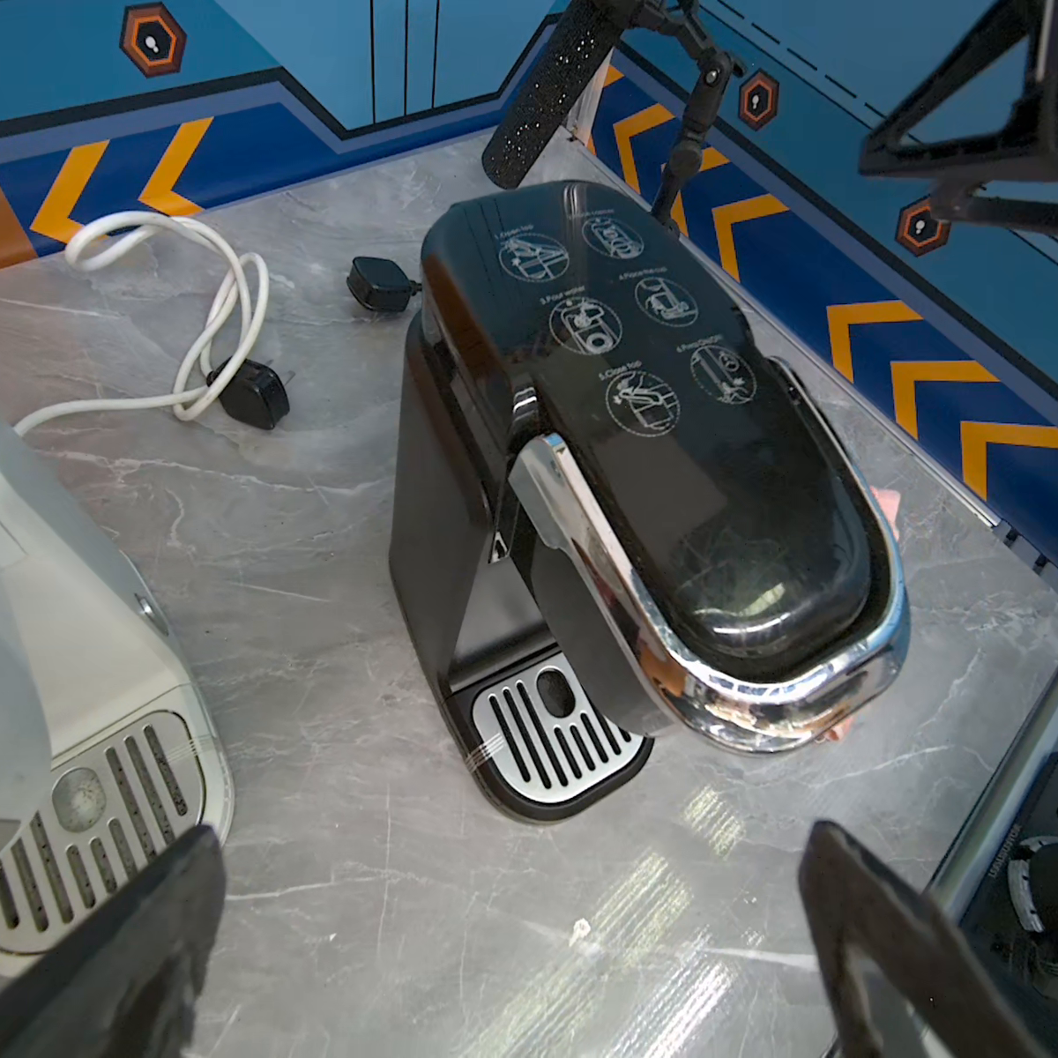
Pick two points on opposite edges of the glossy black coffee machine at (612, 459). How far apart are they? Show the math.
Physical size ~ 17.8 cm
Opposite edges: (532, 187), (693, 729)
Size in pixels = sqrt((693 - 532)**2 + (729 - 187)**2) = 565 px
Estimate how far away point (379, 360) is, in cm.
47.4
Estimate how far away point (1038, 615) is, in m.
0.475
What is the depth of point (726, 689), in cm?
14.6
